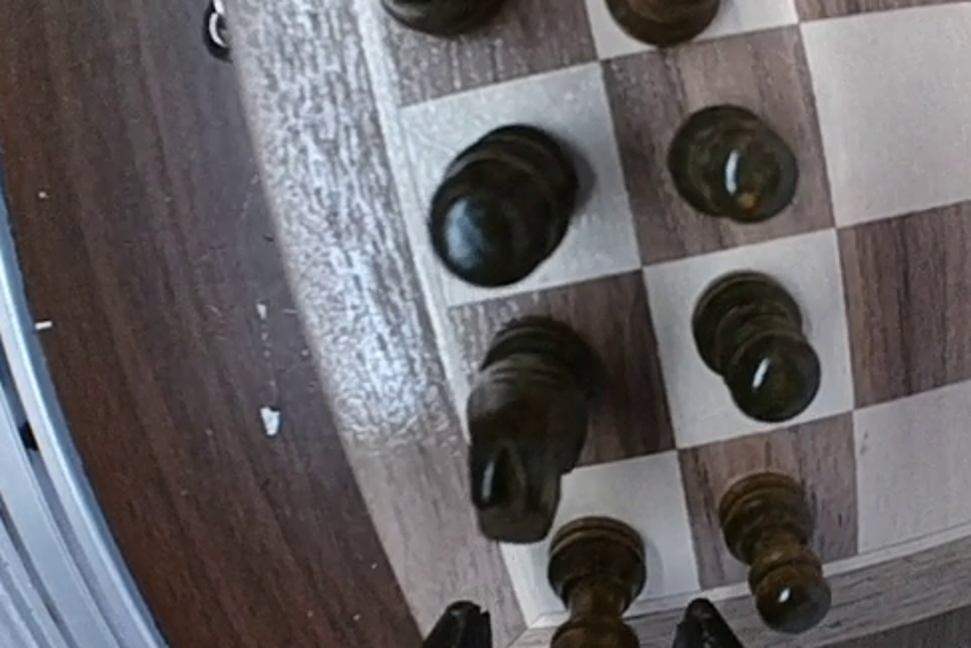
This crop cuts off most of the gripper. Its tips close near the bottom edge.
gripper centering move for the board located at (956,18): right 2 inches / up 3 inches
